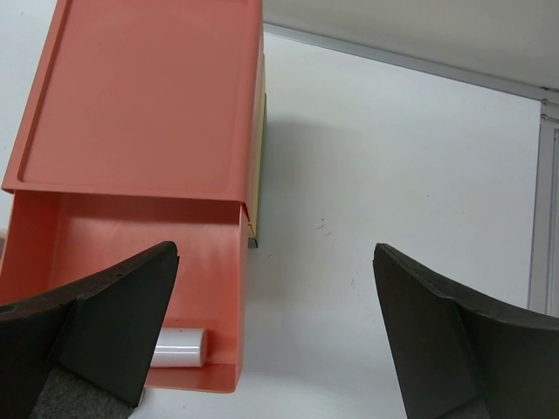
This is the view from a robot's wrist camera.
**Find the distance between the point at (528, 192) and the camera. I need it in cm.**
50.4 cm

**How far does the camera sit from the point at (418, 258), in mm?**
471 mm

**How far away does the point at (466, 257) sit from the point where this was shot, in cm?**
47.3 cm

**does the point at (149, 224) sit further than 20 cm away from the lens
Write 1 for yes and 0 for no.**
1

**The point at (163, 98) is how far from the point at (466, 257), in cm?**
43.1 cm

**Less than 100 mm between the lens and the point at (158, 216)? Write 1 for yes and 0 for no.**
0

